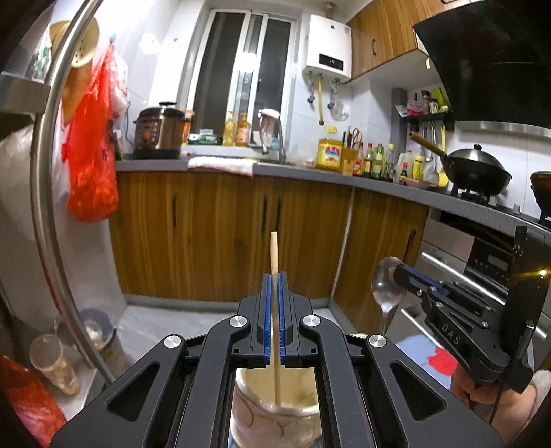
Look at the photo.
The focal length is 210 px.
From where this photo was taken, how far away is point [325, 298]? A rough figure will do. -> about 117 cm
Which is nearer in depth, point [340, 88] or point [157, 82]? -> point [157, 82]
Is point [291, 258] more in the foreground than point [235, 148]? Answer yes or no. -> yes
depth of point [227, 132] relative to point [151, 193], how much more
A rough figure will do. -> about 51 cm
How far apart are point [235, 148] and point [325, 298] in real space, point to point? A rough figure will do. -> about 111 cm
How far is point [291, 258] located from point [151, 193]? A rough figure will do. -> about 73 cm
